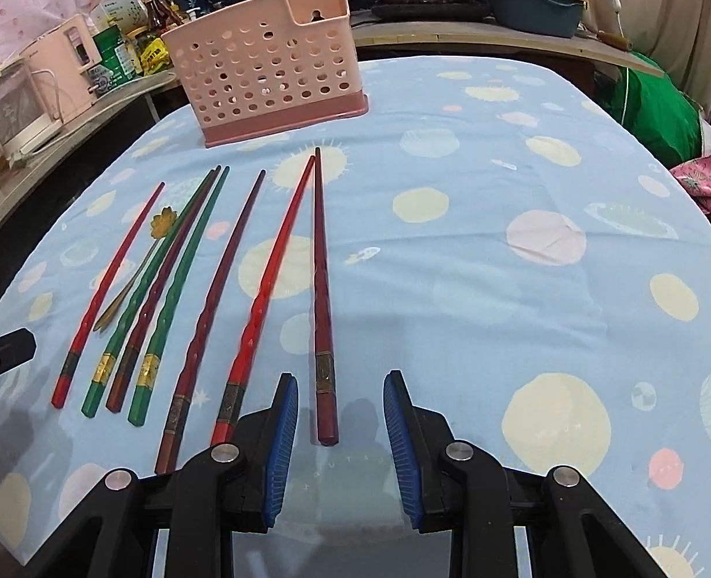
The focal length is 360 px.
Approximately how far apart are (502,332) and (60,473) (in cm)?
24.1

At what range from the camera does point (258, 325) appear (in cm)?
17.3

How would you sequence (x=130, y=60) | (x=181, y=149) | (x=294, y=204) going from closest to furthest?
(x=294, y=204) → (x=181, y=149) → (x=130, y=60)

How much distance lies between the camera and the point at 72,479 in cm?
12.5

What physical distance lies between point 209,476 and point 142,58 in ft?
3.98

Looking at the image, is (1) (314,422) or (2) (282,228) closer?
(1) (314,422)

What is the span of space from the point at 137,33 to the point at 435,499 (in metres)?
1.36

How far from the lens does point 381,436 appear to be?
129 mm

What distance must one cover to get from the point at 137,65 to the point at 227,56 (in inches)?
33.54

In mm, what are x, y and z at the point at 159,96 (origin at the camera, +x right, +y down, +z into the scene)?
(-463, -468, 679)

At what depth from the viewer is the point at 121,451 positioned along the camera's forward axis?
13.5 centimetres

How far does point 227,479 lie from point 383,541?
0.07 meters

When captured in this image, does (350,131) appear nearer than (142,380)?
No

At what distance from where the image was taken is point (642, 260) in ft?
0.52

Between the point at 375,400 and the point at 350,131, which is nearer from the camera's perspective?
the point at 375,400

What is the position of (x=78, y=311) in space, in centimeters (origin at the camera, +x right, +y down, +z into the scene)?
(-20.8, 1.6, 21.1)

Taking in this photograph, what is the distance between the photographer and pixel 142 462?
0.13m

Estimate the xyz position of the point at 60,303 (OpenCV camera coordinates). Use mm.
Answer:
(-242, 11, 222)

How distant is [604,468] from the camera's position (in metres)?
0.10

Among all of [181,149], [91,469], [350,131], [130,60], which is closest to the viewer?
[91,469]

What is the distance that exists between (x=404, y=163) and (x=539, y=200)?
0.10 metres

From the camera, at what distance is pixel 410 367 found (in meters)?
0.15

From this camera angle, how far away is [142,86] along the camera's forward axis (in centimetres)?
54.0
